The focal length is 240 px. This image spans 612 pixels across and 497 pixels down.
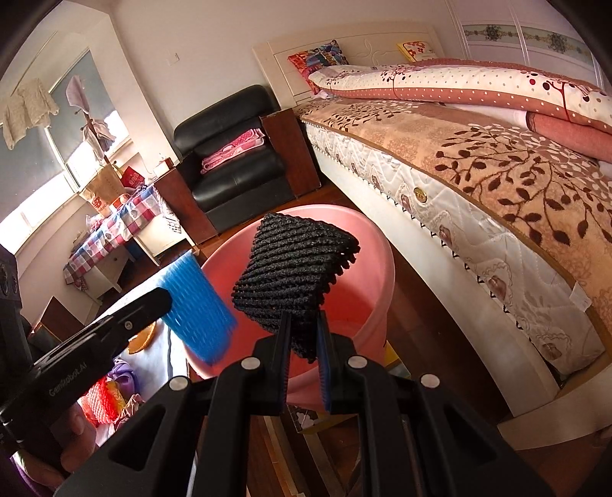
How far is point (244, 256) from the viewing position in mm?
303

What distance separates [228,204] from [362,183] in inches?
33.12

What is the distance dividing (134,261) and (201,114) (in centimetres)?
145.2

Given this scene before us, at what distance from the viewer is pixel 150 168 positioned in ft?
5.213

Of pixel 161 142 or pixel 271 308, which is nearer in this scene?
pixel 271 308

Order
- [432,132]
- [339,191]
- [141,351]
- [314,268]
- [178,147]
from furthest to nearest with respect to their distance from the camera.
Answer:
[178,147]
[339,191]
[432,132]
[141,351]
[314,268]

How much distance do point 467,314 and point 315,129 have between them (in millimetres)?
1006

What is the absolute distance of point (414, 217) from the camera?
0.532 meters

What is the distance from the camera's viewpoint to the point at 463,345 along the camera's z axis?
0.502 metres

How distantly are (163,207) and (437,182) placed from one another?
139.0cm

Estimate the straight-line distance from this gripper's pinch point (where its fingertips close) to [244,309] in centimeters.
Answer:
4.9

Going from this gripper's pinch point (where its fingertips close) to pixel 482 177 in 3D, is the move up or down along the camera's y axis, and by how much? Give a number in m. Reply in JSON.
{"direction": "up", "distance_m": 0.157}

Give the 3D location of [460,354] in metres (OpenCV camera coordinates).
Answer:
(0.414, 0.252, 0.489)

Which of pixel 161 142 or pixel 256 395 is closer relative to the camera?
pixel 256 395

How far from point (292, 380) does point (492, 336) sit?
0.439 metres

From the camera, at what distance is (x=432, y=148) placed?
358mm

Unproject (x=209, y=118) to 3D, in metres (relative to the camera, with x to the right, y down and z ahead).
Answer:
(-0.699, -1.045, 1.413)

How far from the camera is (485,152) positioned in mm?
270

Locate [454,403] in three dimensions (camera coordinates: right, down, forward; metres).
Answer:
(0.047, 0.045, 0.052)

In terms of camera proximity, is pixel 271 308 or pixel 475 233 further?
pixel 475 233

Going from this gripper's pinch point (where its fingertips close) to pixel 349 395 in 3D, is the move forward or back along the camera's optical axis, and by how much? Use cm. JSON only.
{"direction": "back", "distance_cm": 6.2}

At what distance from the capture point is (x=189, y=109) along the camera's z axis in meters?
1.451

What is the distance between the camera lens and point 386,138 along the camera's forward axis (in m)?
0.469

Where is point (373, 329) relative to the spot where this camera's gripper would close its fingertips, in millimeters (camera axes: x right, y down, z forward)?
(44, 9, 15)

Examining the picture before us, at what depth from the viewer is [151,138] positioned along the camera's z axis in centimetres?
143.3

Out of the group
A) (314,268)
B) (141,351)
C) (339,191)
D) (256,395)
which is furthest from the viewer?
(339,191)

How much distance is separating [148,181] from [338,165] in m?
1.231
